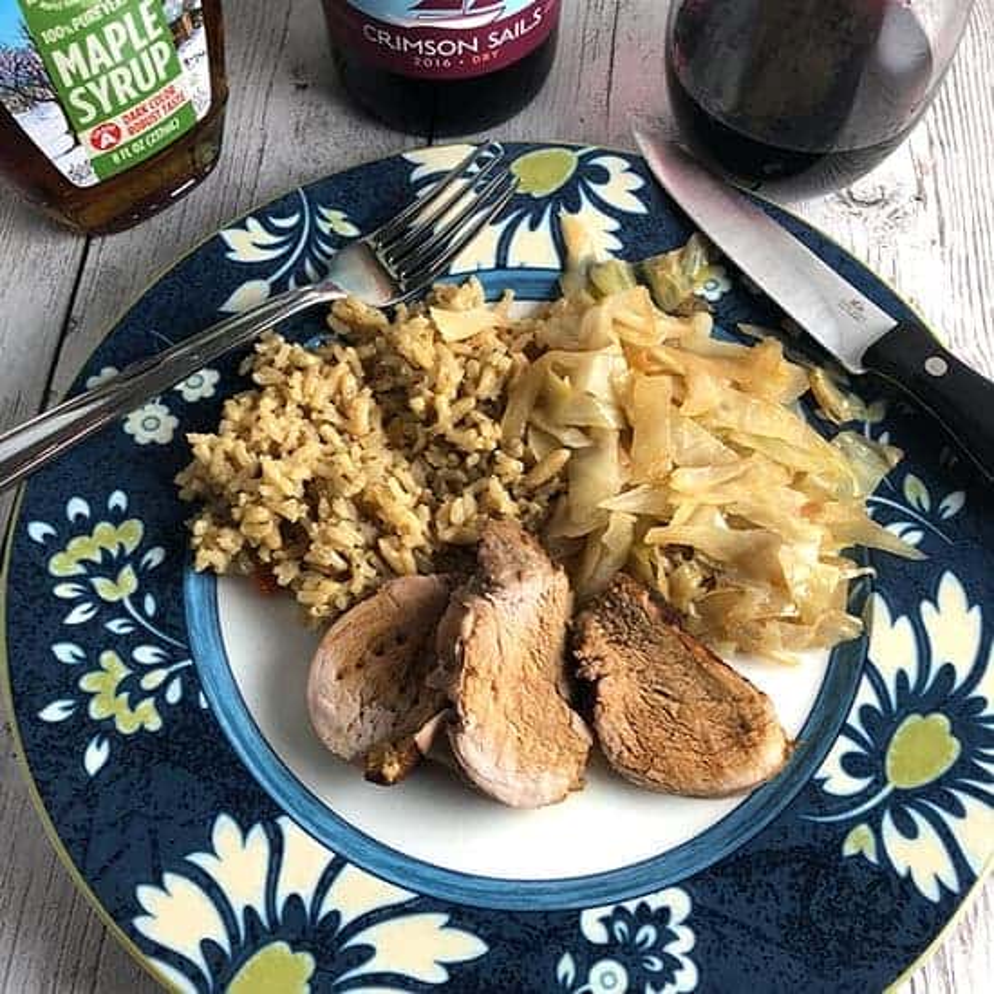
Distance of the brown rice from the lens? About 61.6 centimeters from the camera.
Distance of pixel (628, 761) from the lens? About 57.9 centimeters from the camera.
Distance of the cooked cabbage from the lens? About 60.8 centimeters from the camera.
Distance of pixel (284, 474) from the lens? About 60.2 centimeters from the camera.
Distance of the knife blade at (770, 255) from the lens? About 65.5 centimeters from the camera.
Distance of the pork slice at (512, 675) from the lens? About 58.3 centimeters from the camera.
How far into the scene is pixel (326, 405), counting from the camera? 61.7 centimeters, roughly.
